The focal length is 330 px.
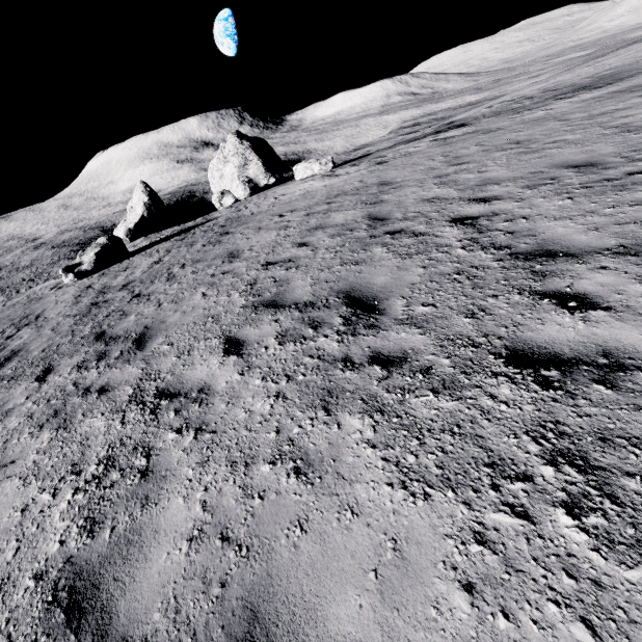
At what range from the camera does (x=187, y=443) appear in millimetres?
3368

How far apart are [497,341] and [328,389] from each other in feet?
5.72

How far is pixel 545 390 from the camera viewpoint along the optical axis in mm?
2688

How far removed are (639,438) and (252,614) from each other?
2.66 meters

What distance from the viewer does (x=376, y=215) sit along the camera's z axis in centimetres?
832

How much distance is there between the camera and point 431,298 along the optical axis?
4.32 metres

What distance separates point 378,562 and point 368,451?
30.9 inches

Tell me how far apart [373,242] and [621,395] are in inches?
194

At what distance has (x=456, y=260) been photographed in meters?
5.02

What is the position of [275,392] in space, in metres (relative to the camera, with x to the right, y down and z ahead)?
(-0.50, 0.78, 3.65)

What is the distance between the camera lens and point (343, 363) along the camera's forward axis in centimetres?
374

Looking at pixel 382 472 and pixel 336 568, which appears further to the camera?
pixel 382 472

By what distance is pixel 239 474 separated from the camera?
9.38 ft

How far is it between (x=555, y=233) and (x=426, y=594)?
4.89 m

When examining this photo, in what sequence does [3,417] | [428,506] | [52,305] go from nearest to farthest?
[428,506]
[3,417]
[52,305]

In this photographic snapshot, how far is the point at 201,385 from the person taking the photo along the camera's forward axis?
4.17m

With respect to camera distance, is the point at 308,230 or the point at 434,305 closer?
the point at 434,305

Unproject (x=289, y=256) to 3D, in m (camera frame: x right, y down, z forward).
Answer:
(-0.74, -1.51, 7.67)

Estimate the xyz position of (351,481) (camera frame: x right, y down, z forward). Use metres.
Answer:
(0.23, 1.20, 2.51)

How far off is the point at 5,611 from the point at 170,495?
126 cm

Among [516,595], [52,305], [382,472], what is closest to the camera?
[516,595]

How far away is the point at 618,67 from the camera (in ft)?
54.0

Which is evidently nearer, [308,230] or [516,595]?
[516,595]
